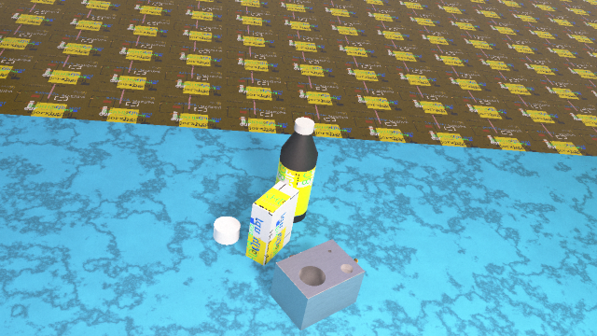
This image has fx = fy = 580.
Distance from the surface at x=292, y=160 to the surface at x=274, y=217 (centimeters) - 11 centimetres
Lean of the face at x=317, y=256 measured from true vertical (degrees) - 90 deg
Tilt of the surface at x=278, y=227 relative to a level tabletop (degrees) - 90 deg
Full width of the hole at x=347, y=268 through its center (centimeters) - 2 centimetres
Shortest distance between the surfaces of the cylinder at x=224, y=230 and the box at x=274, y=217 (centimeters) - 3 centimetres
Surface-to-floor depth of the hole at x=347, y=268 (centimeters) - 1 centimetre
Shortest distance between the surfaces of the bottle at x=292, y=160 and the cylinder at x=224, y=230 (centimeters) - 8 centimetres
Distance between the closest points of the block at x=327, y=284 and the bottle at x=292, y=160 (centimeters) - 11 centimetres
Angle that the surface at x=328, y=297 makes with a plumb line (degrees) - 0 deg
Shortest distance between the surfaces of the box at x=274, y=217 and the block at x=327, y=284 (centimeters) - 5 centimetres
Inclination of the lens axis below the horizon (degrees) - 35 deg
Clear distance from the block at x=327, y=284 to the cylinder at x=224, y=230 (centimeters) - 11 centimetres
